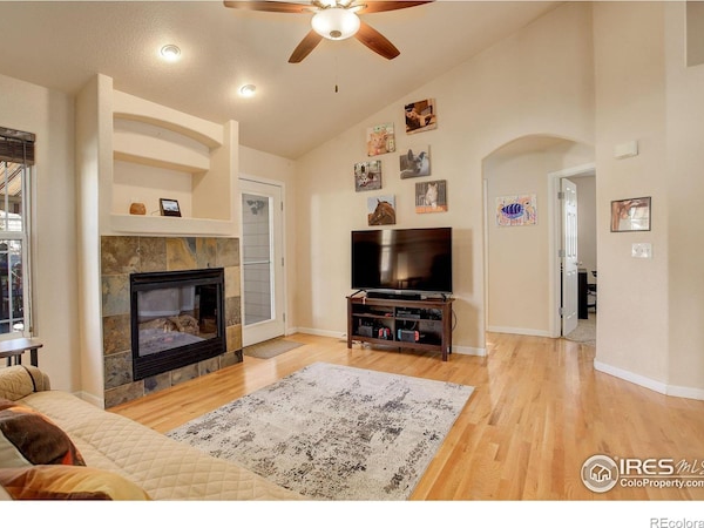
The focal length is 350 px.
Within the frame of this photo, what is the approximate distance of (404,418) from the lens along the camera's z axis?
2514 millimetres

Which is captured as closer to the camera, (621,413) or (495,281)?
(621,413)

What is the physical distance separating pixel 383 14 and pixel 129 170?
2.65 meters

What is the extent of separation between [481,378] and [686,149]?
2482 millimetres

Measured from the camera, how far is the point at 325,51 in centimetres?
325

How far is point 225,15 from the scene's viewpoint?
261 centimetres

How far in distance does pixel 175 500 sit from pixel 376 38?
2.68 meters

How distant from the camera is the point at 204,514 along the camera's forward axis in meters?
0.95

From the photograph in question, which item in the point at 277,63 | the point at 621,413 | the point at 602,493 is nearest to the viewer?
the point at 602,493

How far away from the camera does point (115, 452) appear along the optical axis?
1.35 meters

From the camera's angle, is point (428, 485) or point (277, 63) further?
point (277, 63)

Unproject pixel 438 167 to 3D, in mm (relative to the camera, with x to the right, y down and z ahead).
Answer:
(1021, -1147, 4163)

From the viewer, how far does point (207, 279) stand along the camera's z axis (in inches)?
142

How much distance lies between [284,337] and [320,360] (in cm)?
126

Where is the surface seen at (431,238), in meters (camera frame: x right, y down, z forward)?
(0.90, -0.29, 4.01)

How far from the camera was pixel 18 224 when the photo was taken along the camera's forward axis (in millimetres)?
2719

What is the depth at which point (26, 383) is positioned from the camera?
6.18ft

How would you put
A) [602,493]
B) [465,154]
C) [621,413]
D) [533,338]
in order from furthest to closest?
[533,338]
[465,154]
[621,413]
[602,493]

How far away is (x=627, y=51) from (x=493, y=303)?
10.7 feet

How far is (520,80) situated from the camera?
371cm

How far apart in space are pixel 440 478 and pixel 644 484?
3.38ft

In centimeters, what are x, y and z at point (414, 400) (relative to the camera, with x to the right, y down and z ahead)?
(50, 109, 281)

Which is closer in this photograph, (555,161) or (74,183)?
(74,183)
